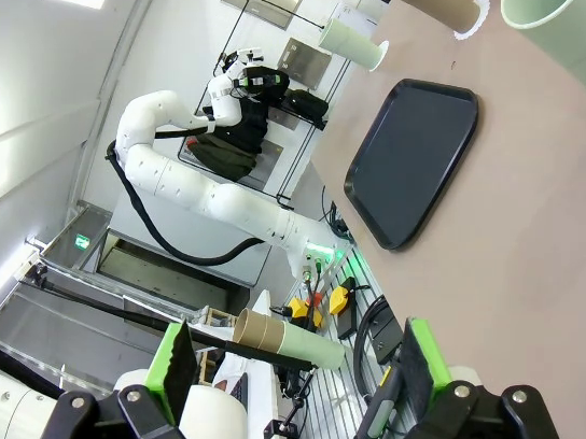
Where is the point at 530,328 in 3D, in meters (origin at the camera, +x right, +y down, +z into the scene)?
(0.209, 0.096, 0.289)

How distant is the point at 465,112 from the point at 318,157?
64.9 cm

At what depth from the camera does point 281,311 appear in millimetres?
1064

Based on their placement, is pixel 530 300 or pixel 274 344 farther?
pixel 274 344

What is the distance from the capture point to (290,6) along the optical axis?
386.4cm

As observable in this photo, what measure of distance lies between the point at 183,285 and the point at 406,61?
5.248 m

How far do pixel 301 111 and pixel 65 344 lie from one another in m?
3.396

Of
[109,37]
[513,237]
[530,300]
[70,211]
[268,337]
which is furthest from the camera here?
[70,211]

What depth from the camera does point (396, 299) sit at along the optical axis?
50.2 centimetres

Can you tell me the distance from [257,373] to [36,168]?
301.4 centimetres

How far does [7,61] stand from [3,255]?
195.0 cm

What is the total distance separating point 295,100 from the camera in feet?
13.410

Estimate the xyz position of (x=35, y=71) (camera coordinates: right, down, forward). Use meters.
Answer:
(-1.940, -1.120, 2.334)

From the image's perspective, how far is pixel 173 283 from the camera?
5.466 m

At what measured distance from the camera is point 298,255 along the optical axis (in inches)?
42.78

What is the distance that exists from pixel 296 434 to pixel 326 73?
4029 mm

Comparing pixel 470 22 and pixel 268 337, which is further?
pixel 268 337

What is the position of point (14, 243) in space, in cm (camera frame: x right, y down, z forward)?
(-274.0, 23.9, 315.0)

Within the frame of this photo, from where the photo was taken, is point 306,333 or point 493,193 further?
point 306,333

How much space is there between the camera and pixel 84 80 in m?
3.261

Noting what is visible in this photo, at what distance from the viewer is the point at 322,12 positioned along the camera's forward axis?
154.15 inches

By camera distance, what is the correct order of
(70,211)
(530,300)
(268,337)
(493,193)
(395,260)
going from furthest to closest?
1. (70,211)
2. (268,337)
3. (395,260)
4. (493,193)
5. (530,300)

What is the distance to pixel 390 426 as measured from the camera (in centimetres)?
59.6
